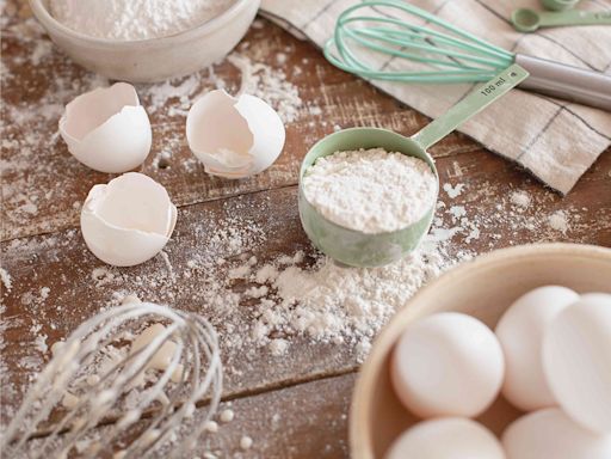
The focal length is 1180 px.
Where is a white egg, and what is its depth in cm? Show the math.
Position in the image: (529, 344)
Opposite edges: (519, 408), (539, 287)
Apparent span = sqrt((539 - 519)^2 + (408 - 287)^2) = 123 px
Actual span: about 5.0 cm
Distance from the camera = focal length * actual span / apparent span = 1180 * 5.0 / 123 = 48.0 cm
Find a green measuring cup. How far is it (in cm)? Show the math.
Position in the image: (392, 141)
Opposite edges: (320, 249), (513, 65)
Apparent span = sqrt((513 - 320)^2 + (249 - 65)^2) = 267 px
Actual span: about 12.2 cm
Distance from the camera = focal length * actual span / apparent span = 1180 * 12.2 / 267 = 53.9 cm
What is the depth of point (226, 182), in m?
0.591
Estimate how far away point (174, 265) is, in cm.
56.0
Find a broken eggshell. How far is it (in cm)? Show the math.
Position in the image: (234, 134)
Opposite edges: (186, 120), (282, 148)
Apparent span = sqrt((282 - 186)^2 + (148 - 120)^2) = 100 px
Actual span: about 4.9 cm
Distance from the camera = focal length * actual span / apparent span = 1180 * 4.9 / 100 = 57.8 cm
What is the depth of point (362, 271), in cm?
55.2
